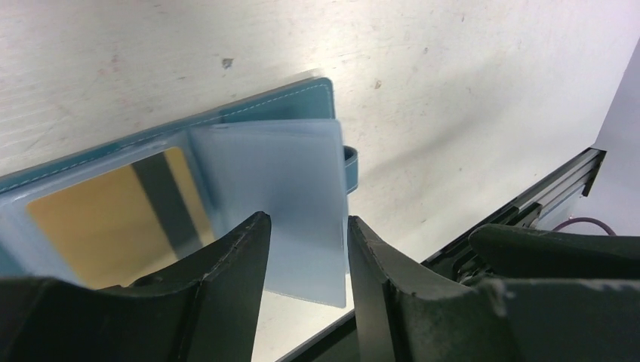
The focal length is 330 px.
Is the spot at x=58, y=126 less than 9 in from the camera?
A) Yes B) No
A) Yes
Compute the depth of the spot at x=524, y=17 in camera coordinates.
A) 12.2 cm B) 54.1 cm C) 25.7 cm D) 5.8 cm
C) 25.7 cm
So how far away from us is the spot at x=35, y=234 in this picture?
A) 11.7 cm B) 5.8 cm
A) 11.7 cm
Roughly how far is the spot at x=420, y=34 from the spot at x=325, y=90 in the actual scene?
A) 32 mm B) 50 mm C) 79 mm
C) 79 mm
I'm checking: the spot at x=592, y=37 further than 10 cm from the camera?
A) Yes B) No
A) Yes
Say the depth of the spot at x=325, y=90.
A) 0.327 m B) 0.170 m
B) 0.170 m
